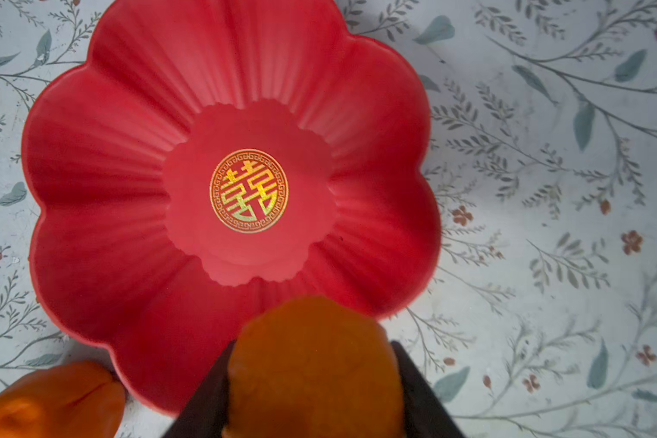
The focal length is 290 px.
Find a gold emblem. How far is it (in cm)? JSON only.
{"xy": [249, 183], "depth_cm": 22.0}
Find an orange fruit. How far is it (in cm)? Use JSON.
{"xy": [312, 366], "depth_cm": 7.3}
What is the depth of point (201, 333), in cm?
20.0
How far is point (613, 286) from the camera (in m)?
0.217
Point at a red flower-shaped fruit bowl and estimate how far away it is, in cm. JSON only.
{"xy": [223, 152], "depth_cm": 22.1}
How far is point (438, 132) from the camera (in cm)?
22.1
